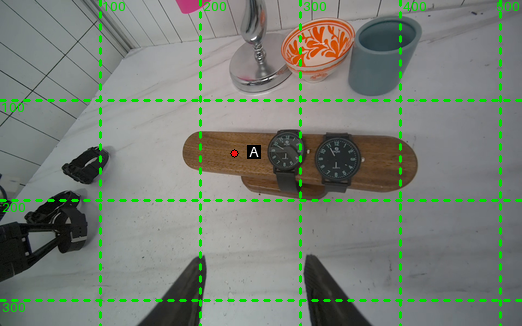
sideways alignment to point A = Left: 1.0 in.
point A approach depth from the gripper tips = 5.5 in.
